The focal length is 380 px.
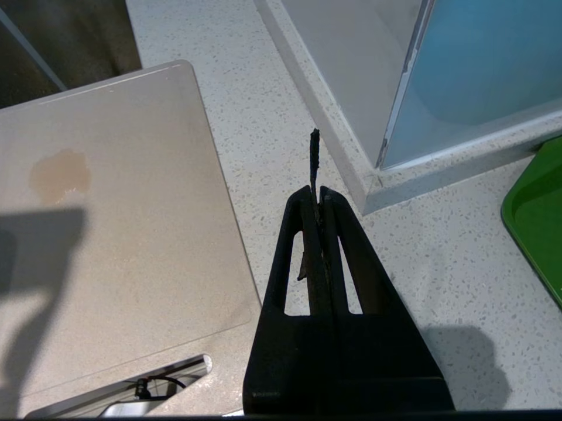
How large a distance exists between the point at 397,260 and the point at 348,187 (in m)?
0.082

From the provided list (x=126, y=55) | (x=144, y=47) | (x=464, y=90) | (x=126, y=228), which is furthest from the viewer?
(x=126, y=55)

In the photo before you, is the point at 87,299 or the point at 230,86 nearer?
the point at 87,299

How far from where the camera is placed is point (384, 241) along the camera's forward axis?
344 mm

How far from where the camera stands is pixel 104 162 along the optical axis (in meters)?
0.399

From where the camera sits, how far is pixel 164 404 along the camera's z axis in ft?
0.947

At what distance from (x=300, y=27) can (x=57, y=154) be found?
0.297 meters

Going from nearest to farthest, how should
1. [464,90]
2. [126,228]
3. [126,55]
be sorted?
[464,90] → [126,228] → [126,55]

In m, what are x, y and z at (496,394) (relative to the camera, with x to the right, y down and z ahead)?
(0.162, 0.139, 0.281)

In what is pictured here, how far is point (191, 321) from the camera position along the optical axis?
315 mm

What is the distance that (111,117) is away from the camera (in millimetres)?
428

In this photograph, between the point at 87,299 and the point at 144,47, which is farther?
the point at 144,47

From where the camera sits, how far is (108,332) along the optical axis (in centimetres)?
31.3

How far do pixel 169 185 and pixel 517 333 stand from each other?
336mm

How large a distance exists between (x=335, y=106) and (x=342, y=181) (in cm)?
7.4

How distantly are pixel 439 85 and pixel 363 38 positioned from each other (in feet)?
0.211

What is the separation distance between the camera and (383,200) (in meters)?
0.350

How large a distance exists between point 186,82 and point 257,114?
0.340ft

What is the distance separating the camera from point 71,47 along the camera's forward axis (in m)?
0.679

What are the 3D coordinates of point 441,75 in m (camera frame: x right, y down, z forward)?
(0.106, -0.089, 0.249)

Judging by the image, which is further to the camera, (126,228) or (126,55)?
(126,55)

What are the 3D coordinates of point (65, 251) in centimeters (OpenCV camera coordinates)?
(-19.9, 3.7, 34.9)

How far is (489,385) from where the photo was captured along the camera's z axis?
28.4 centimetres
